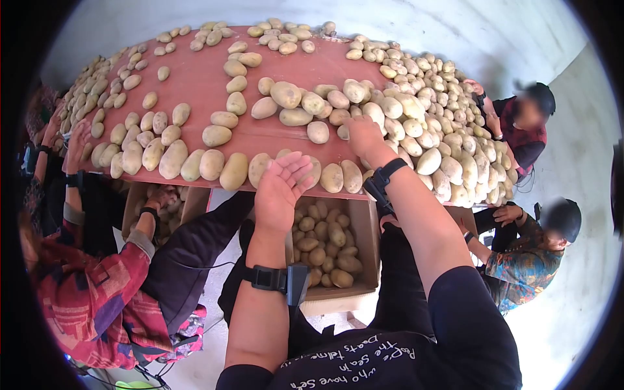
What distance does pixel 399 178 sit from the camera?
333 mm

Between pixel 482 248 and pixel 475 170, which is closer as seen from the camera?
pixel 475 170

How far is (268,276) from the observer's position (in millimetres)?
266

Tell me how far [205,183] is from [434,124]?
701 millimetres

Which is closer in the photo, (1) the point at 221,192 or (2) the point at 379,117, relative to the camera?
(2) the point at 379,117

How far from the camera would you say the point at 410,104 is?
45.8 centimetres

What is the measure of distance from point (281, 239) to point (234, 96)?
1.288 feet

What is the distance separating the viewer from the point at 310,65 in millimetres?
607

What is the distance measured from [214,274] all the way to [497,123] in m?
1.49

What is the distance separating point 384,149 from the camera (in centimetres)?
36.8

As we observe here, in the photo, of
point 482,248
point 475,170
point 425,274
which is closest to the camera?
point 425,274

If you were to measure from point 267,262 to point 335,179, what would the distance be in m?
0.24

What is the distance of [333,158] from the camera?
0.52 metres

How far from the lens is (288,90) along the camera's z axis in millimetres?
416

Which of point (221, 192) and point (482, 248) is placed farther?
point (221, 192)

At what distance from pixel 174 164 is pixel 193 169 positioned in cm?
5.1

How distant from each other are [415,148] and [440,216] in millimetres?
287

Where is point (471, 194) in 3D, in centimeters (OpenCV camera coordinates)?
(49.9, 1.2, 53.6)

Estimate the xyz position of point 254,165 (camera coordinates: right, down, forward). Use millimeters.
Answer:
(-145, -54, 411)

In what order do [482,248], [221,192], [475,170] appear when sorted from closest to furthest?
[475,170], [482,248], [221,192]

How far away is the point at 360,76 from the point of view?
0.64m

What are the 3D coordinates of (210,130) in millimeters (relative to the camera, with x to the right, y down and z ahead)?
(-266, -143, 406)

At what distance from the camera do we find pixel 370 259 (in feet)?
2.08
